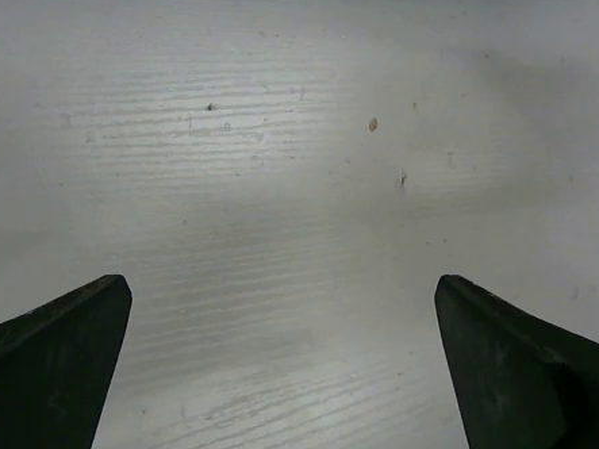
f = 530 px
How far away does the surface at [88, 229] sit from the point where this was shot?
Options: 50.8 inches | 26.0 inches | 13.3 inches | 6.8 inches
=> 6.8 inches
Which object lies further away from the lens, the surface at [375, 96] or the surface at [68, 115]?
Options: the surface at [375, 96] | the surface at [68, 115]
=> the surface at [375, 96]
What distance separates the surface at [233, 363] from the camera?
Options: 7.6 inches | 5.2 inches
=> 7.6 inches
